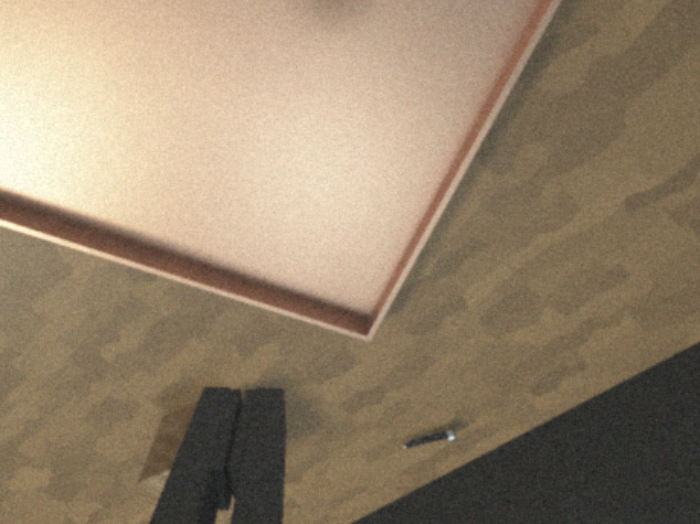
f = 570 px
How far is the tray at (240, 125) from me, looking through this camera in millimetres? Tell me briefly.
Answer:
196 mm from the camera.
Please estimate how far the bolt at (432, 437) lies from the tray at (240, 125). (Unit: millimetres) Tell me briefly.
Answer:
My estimate is 177 mm.
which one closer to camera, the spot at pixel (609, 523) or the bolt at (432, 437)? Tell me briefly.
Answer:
Pretty sure it's the bolt at (432, 437).
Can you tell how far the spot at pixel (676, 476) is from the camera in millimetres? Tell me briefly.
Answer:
Close to 471 mm.
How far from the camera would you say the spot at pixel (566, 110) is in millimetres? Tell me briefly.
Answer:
That's 192 mm.
